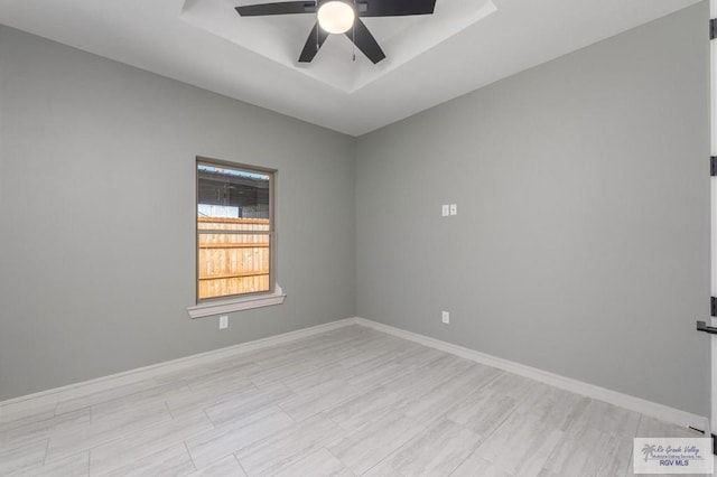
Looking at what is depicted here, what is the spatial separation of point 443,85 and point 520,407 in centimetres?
288

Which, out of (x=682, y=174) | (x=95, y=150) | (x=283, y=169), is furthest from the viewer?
(x=283, y=169)

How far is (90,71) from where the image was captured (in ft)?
7.95

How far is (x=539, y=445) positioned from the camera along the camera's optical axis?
1.76m

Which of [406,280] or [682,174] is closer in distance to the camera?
[682,174]

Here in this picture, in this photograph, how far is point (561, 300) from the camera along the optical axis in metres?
2.46

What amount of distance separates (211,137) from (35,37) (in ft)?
4.30

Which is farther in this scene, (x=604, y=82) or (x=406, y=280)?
(x=406, y=280)

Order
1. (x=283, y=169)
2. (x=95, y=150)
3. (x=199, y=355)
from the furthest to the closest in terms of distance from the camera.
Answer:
(x=283, y=169), (x=199, y=355), (x=95, y=150)

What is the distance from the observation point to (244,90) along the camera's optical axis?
303 cm

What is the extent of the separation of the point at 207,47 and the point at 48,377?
9.24ft

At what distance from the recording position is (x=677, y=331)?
1971 mm

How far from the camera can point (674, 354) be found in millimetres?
1977

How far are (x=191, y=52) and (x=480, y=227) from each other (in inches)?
119

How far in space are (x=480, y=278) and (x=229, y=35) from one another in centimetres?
306

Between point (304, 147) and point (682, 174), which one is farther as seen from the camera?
point (304, 147)

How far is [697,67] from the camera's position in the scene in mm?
1901

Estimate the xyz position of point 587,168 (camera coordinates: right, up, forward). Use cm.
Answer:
(180, 55, 233)

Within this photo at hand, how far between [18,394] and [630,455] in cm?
400

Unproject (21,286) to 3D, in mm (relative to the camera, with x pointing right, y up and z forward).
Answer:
(-2450, -346, 2156)

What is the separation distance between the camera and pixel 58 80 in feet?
7.56

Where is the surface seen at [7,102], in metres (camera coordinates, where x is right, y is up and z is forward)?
(-2.51, 0.97, 2.12)

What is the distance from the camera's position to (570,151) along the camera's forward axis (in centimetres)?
241
